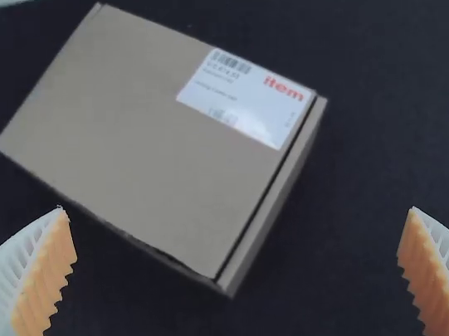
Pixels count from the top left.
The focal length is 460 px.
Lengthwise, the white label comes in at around 6.7 cm.
